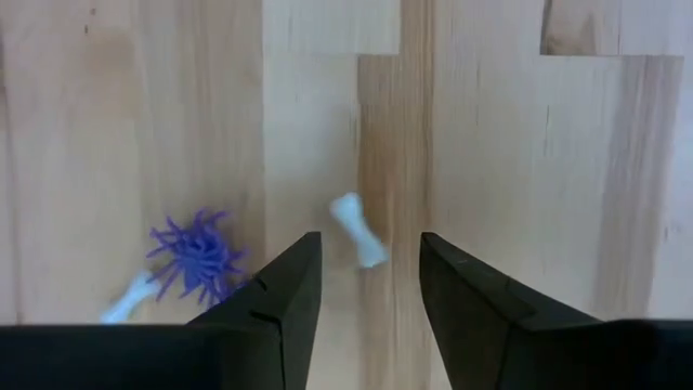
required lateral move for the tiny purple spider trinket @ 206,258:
left
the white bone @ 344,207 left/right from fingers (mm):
left: 10
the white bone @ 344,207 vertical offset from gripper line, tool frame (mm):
up: 10
